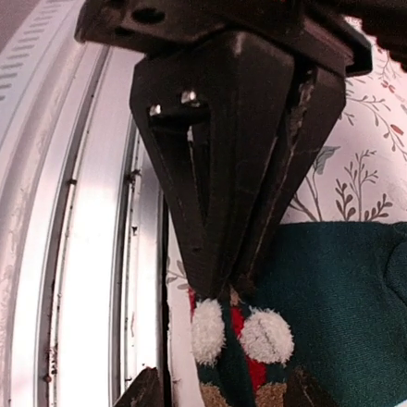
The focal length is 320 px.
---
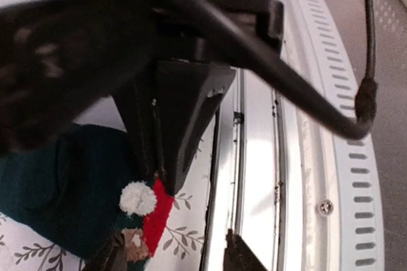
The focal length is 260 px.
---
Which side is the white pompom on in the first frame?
right

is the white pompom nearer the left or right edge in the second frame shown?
left

